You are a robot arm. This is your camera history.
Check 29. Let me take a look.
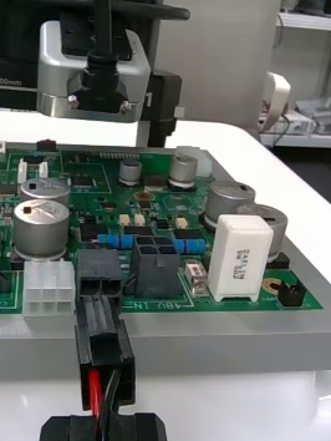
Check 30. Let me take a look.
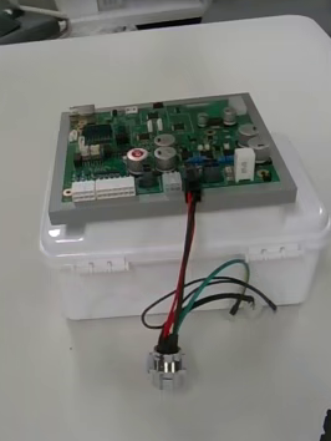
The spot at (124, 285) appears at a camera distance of 434 millimeters.
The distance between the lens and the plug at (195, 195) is 379 millimeters.
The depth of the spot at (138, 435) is 399 millimeters.
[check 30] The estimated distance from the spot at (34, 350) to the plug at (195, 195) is 222 millimeters.
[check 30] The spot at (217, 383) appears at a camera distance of 434 millimeters.
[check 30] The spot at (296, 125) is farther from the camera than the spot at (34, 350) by 284 millimeters.
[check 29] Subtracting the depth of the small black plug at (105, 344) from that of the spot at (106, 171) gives 122 millimeters.
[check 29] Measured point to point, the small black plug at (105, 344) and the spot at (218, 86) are 1764 millimeters apart.
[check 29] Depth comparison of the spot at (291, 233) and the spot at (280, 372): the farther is the spot at (291, 233).
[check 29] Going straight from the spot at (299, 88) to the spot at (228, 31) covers 1553 millimeters.
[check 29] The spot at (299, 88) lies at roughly 3171 millimeters from the camera.
